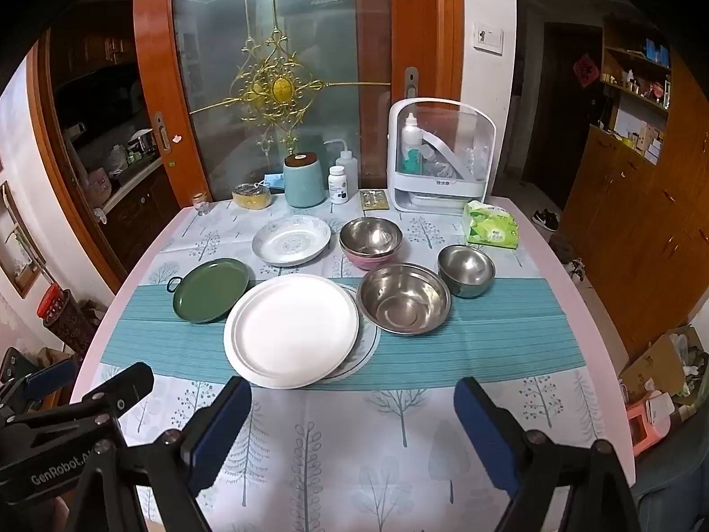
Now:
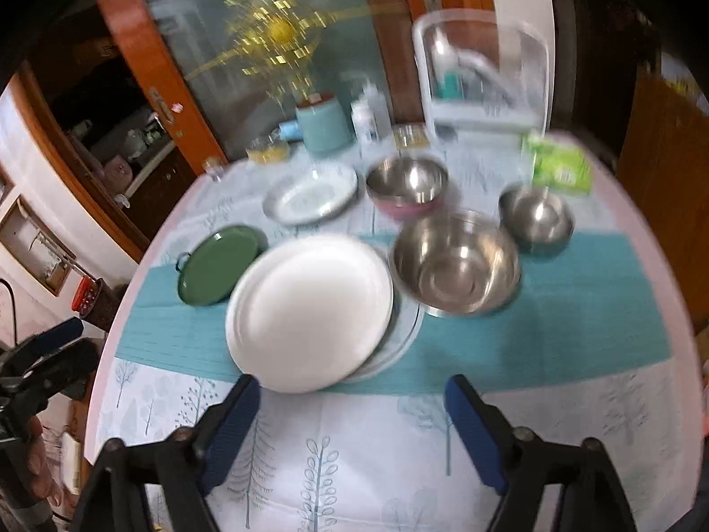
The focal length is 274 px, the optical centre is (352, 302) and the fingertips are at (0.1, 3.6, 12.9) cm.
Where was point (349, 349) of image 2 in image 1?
[325, 359]
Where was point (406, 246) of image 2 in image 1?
[368, 288]
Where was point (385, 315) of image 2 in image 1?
[353, 337]
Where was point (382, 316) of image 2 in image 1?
[351, 337]
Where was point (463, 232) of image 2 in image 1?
[410, 280]
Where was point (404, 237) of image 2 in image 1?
[367, 281]
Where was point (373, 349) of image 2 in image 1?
[343, 359]
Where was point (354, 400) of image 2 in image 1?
[330, 394]
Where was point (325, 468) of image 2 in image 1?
[311, 446]
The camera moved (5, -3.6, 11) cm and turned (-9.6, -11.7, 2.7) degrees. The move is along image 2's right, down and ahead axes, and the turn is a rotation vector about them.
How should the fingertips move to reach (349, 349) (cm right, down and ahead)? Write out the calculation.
Same point in image 1: (325, 359)
Lens distortion: small
With the camera's turn undone = (325, 359) rotated by (9.6, 11.7, -2.7) degrees = (383, 312)
Disparity in y = 312 - 349 = -37 px
Pixels from centre = 312 - 302 = 10 px
Depth = (focal length · move down - pixels from centre · move ahead) / disparity = (274 · (-3.6) - 10 · 11) / (-37) = (-986.4 - 110) / (-37) = -1096.4 / (-37) = 29.6 cm
Right of the camera = (x - centre x) · depth / focal length = (349 - 352) · 29.6 / 274 = -0.3 cm
Down from the camera = (y - centre y) · depth / focal length = (349 - 302) · 29.6 / 274 = 5.1 cm
Offset = (right, down, depth) - fingertips = (-0.3, 5.1, 29.6) - (0.1, 3.6, 12.9) = (-0.4, 1.5, 16.7) cm
Between the fingers? no
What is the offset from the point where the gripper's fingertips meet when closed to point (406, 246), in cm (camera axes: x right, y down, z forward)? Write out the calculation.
Same point in image 1: (368, 288)
Lens distortion: too large to triangulate
Estimated depth ≈ 31.7 cm
Right of the camera ≈ 6.5 cm
Down from the camera ≈ -6.7 cm
Offset = (right, down, depth) - fingertips = (6.5, -6.7, 31.7) - (0.1, 3.6, 12.9) = (6.4, -10.3, 18.8) cm
Between the fingers? no
